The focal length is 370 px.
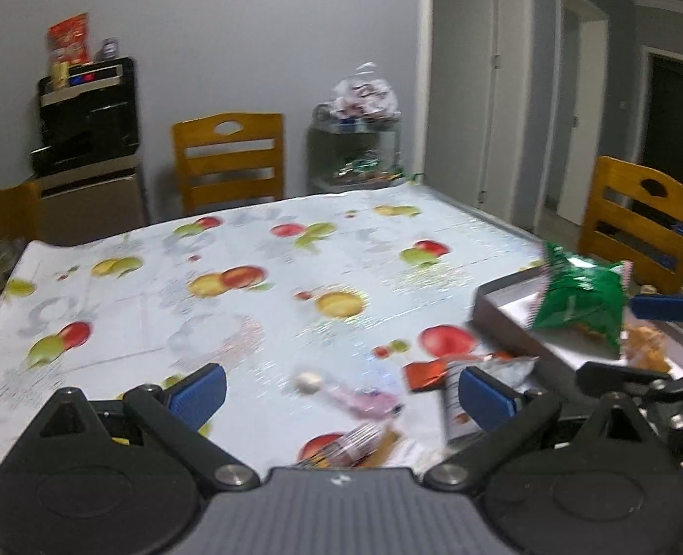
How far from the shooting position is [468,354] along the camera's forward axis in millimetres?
335

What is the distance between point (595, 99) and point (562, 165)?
757mm

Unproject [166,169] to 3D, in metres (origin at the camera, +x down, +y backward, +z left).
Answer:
(-0.440, -1.316, 0.713)

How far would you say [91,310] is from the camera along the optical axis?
38.4cm

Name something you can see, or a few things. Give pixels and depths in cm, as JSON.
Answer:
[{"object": "fruit-print tablecloth", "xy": [234, 296], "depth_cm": 42.4}, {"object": "orange snack", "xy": [647, 346], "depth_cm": 27.3}, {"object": "pink candy", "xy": [367, 402], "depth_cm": 28.4}]

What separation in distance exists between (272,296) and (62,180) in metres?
0.950

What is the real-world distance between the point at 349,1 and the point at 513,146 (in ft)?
4.872

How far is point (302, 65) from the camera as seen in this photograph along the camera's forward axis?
1.359 metres

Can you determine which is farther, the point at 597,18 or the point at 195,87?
the point at 597,18

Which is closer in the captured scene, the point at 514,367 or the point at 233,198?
the point at 514,367

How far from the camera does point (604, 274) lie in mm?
318

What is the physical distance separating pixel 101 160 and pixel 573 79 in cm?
355.2

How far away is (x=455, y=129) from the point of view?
2.522 m

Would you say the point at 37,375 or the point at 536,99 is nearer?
the point at 37,375

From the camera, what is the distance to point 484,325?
362 mm

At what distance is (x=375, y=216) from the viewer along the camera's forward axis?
663 mm

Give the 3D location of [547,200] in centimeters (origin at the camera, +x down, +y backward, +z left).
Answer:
(-77.0, -317.0, -206.2)

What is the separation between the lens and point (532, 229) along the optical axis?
2.632 m
